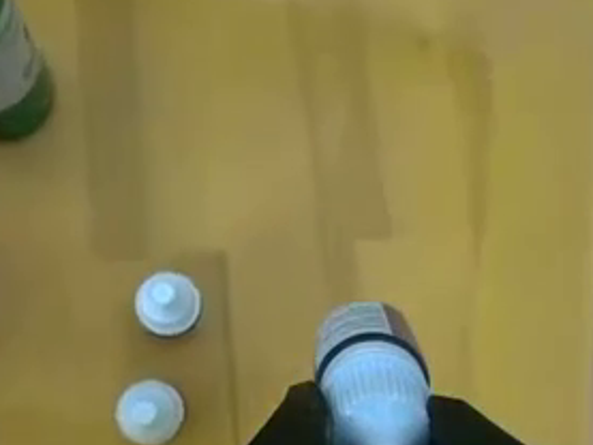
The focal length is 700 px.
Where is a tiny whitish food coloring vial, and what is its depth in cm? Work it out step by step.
Pixel: (369, 360)
Edge pixels: (331, 406), (428, 382)
Span in the image = √((428 − 331)² + (406 − 382)²) = 100 px
Physical span ≈ 1.5 cm
Depth = focal length × physical span / span in the image = 700 × 1.5 / 100 = 10.5 cm
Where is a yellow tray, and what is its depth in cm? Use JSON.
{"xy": [317, 142], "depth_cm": 24.3}
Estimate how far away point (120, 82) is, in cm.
23.6
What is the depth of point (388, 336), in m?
0.112
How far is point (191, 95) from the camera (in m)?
0.239
